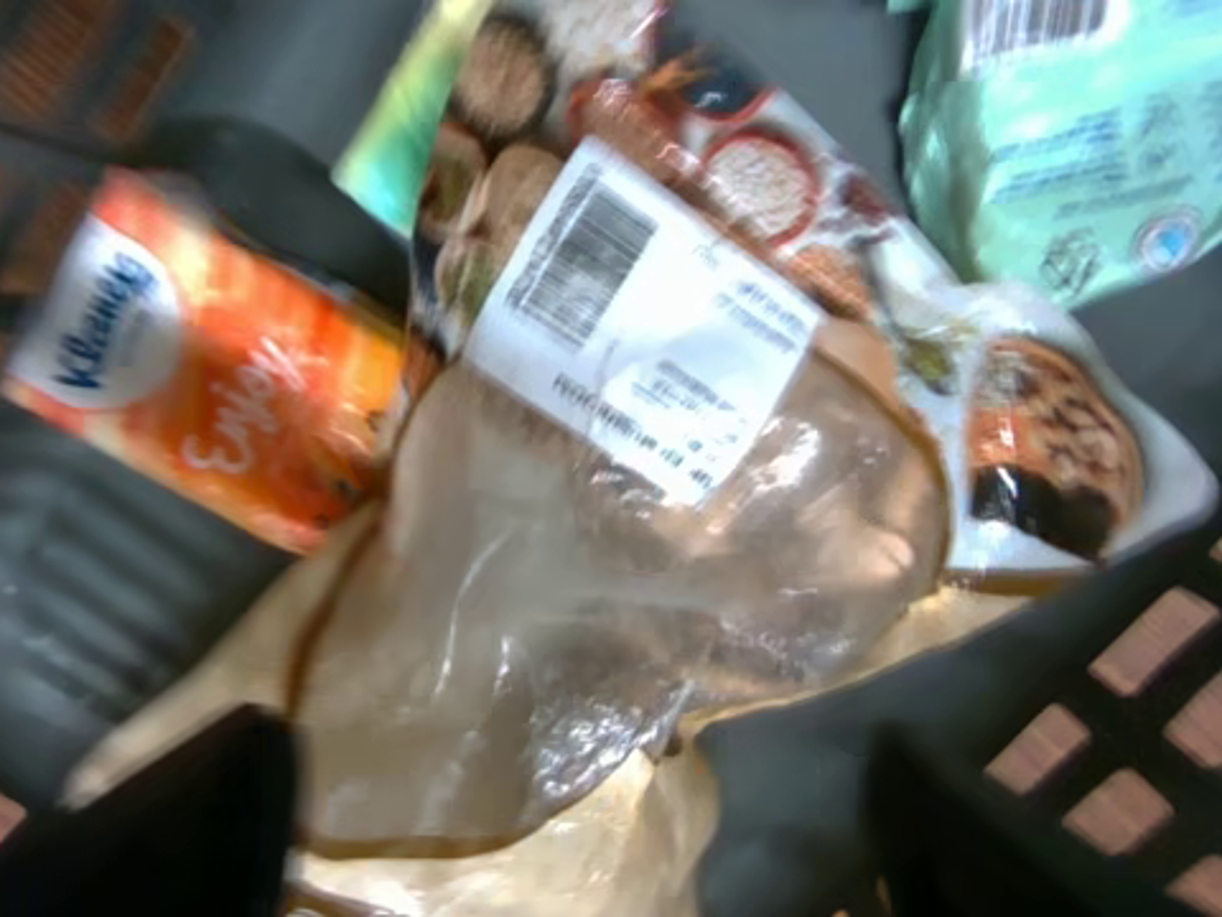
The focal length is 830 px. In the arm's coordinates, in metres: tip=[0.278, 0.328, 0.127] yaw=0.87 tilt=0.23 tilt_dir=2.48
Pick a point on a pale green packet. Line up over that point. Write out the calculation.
Pale green packet: at (1123, 126)
Spot straight below the gripper: (577, 504)
Gap right in the image ≈ 0.102 m
Gap up in the image ≈ 0.082 m
Image right, in the arm's axes = (cos(yaw), sin(yaw)) = (cos(0.87), sin(0.87)) = (0.645, 0.764)
Image up, in the arm's axes = (-sin(yaw), cos(yaw)) = (-0.764, 0.645)
Move = gap right × image right + gap up × image up = 0.102 × (0.645, 0.764) + 0.082 × (-0.764, 0.645) = (0.003, 0.131) m
Target = tip + move = (0.278, 0.328) + (0.003, 0.131) = (0.281, 0.459) m
Length of the move = √(0.003² + 0.131²) = 0.131 m
Lined up already (within 0.02 m)? 0.131 ≥ 0.02, so no
